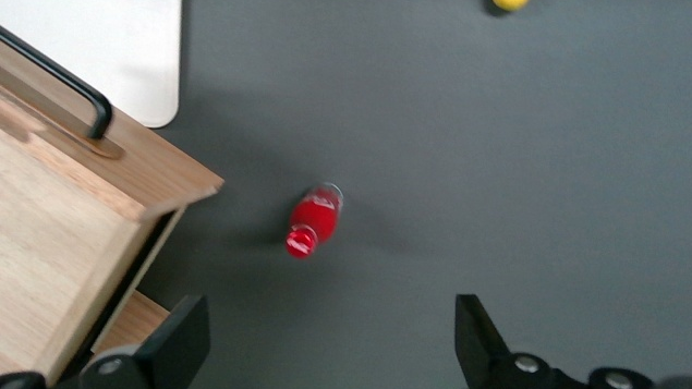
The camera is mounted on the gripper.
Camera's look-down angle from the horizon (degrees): 76
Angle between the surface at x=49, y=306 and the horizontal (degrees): 15
